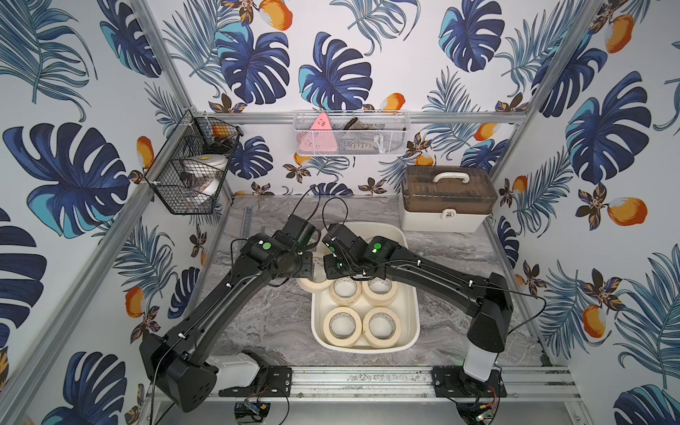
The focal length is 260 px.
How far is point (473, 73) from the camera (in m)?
0.851
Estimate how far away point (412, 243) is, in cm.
109.2
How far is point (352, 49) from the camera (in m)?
0.798
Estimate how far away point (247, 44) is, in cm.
78.3
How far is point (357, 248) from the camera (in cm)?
59.6
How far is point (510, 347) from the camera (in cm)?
82.4
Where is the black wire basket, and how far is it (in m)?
(186, 176), 0.958 m
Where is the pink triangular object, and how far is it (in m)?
(321, 138), 0.886 m
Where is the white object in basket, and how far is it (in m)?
(200, 171), 0.822 m
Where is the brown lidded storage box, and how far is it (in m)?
(450, 199), 0.984 m
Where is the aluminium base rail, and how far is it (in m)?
(399, 383), 0.769 m
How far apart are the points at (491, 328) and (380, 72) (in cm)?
78.7
